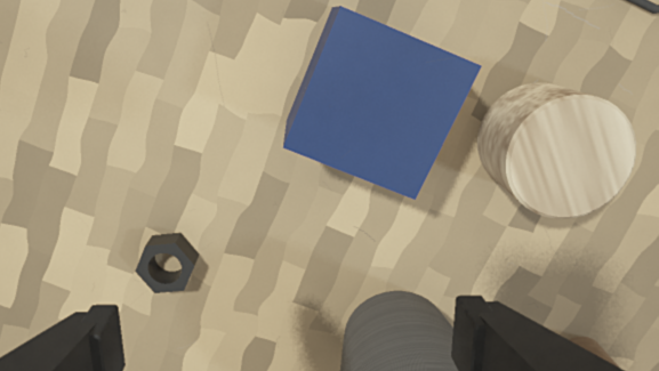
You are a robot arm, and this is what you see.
Per the wrist feed, pointing the jaws at the block needs a move up.
You point straight at the cylinder @ (556, 148) after moving one hundred eight millimetres right and twenty-four millimetres up.
Along where the gripper points, the separation between its tips and the block is seventy-eight millimetres.
The gap between the jaw tips and the nut is about one hundred fifty-three millimetres.
The spot at (162, 200) is located one hundred fifty millimetres from the end effector's fingertips.
The planar move that aligns the end effector with the spot at (323, 69) is fourteen millimetres right and fifty-seven millimetres up.
The cylinder @ (556, 148) is at a depth of two hundred seventeen millimetres.
To reach the block, the hand has to go right.
